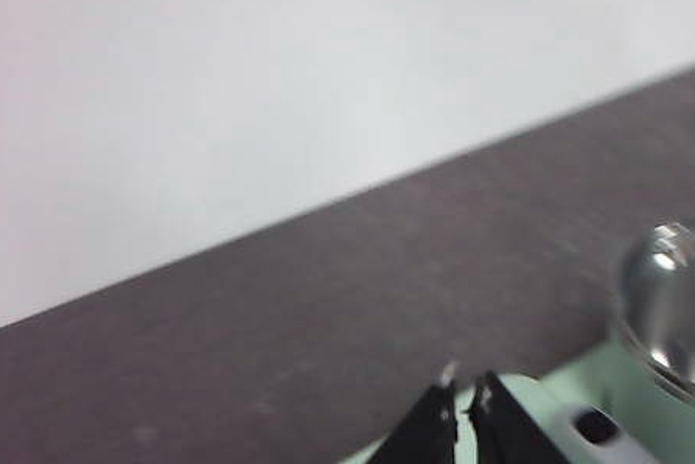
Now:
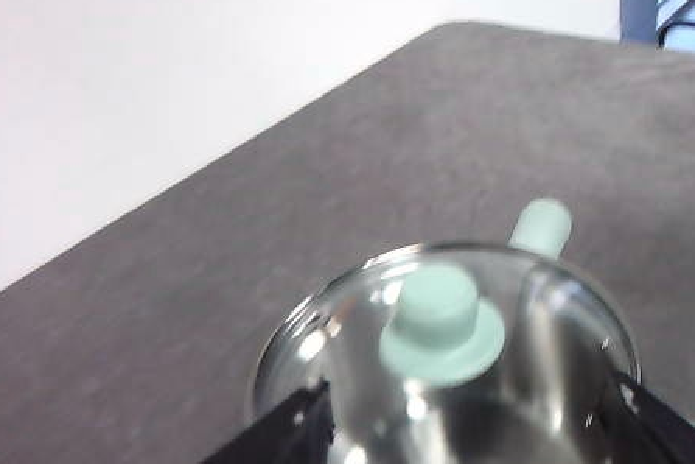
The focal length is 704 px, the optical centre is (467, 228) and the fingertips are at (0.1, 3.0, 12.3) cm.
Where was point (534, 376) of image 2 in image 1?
out of view
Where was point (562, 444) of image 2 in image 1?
out of view
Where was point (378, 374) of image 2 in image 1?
[694, 305]
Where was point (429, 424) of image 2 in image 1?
out of view
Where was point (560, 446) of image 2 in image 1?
out of view
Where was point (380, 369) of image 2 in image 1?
out of view
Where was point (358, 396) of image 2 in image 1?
[673, 320]
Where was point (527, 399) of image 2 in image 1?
out of view
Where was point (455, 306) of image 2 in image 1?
out of view
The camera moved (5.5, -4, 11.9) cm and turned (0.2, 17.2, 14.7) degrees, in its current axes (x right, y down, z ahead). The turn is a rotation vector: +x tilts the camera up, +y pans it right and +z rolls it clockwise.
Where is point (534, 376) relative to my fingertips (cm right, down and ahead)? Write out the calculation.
Same point in image 1: out of view, so can't triangulate
Depth by eye ≈ 34.9 cm
Right of the camera = (x − centre x) × depth / focal length = (534 − 467) × 34.9 / 704 = 3.3 cm
Down from the camera = (y − centre y) × depth / focal length = (376 − 228) × 34.9 / 704 = 7.3 cm
Offset = (right, down, depth) − fingertips = (3.3, 7.3, 34.9) − (0.1, 3.0, 12.3) = (3.2, 4.3, 22.6) cm
If I closed now, would that point be between the fingertips? no
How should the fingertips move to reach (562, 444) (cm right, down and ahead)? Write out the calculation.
Same point in image 1: out of view, so can't triangulate
Depth by eye ≈ 34.0 cm
Right of the camera = (x − centre x) × depth / focal length = (562 − 467) × 34.0 / 704 = 4.6 cm
Down from the camera = (y − centre y) × depth / focal length = (444 − 228) × 34.0 / 704 = 10.4 cm
Offset = (right, down, depth) − fingertips = (4.6, 10.4, 34.0) − (0.1, 3.0, 12.3) = (4.5, 7.4, 21.7) cm
If I closed now, would that point be between the fingertips? no
